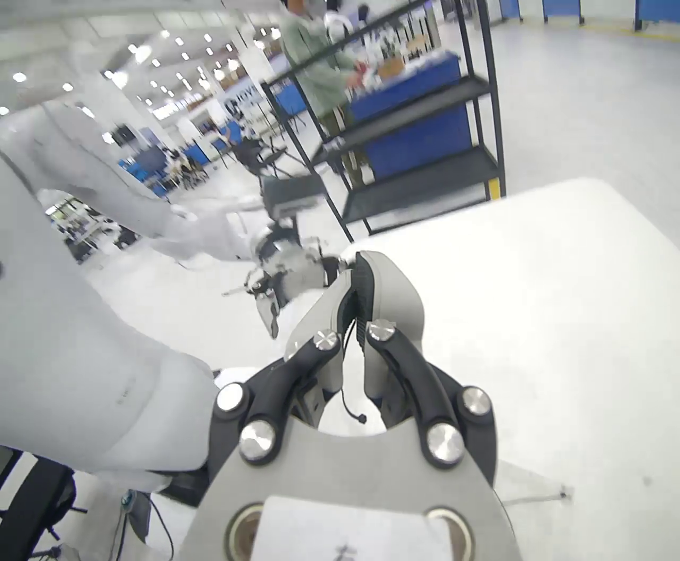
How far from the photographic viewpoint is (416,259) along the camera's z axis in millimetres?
551

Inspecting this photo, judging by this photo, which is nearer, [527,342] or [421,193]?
[527,342]

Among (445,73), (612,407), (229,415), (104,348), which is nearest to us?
(229,415)

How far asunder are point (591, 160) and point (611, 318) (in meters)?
1.918

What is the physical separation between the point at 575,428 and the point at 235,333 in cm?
169.8

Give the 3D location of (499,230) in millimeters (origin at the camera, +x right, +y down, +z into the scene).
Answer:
(307, -75, 508)

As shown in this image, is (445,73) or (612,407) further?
(445,73)

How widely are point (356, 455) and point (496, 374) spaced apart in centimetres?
35.8

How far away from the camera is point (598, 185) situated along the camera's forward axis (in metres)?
0.475

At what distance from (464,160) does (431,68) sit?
45.9 cm

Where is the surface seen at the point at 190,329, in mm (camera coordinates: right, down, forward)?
(-1172, 465, 1858)

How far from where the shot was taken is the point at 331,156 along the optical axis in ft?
3.485

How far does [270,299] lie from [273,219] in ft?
0.297

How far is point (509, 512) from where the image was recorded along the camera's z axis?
0.774 ft

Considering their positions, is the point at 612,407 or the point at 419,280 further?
the point at 419,280

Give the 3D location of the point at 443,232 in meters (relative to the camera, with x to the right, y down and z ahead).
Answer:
(0.221, -0.081, 0.575)

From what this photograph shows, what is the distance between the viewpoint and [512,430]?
284 mm

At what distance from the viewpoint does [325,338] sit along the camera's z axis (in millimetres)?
86

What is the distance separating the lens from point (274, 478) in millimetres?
50

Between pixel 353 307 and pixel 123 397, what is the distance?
16.77 inches

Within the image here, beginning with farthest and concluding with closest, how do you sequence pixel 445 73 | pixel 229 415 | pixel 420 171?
pixel 420 171 → pixel 445 73 → pixel 229 415

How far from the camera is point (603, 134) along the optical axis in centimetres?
168.3

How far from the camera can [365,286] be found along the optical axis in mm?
112
